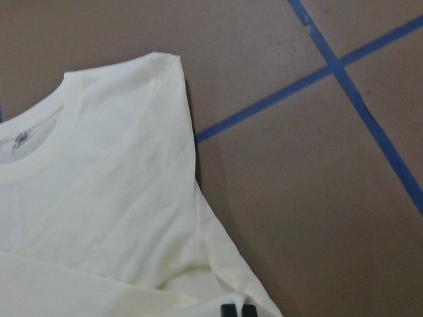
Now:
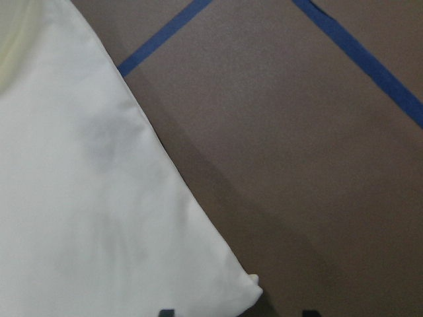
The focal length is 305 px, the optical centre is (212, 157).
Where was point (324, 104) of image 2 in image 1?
[361, 185]
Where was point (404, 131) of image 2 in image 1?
[414, 219]
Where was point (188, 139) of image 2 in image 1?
[260, 186]
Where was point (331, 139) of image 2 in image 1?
[361, 212]
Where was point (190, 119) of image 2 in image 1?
[264, 173]
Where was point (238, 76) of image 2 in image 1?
[304, 150]
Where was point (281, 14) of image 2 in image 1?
[344, 113]
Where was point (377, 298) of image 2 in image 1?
out of view
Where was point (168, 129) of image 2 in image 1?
[247, 176]
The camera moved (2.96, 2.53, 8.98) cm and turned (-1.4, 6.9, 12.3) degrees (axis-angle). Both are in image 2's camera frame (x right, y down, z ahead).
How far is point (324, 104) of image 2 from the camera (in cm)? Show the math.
Match in image 1: (361, 185)
Lens distortion: small
Without the rotation = (361, 185) rotated by (1.4, -6.9, -12.3) degrees = (320, 149)
Parallax in y = 149 - 104 = 45 px
Pixels from centre = 149 - 157 = -8 px
Depth = (focal length * move down - pixels from centre * move ahead) / parallax = (305 * 2.53 - (-8) * 8.98) / 45 = (771.65 - (-71.84)) / 45 = 843.49 / 45 = 18.7 cm
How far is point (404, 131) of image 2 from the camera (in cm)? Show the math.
Match in image 1: (414, 219)
Lens distortion: small
Without the rotation = (414, 219) rotated by (1.4, -6.9, -12.3) degrees = (372, 170)
Parallax in y = 170 - 131 = 39 px
Pixels from centre = 170 - 157 = 13 px
Depth = (focal length * move down - pixels from centre * move ahead) / parallax = (305 * 2.53 - 13 * 8.98) / 39 = (771.65 - 116.74) / 39 = 654.91 / 39 = 16.8 cm
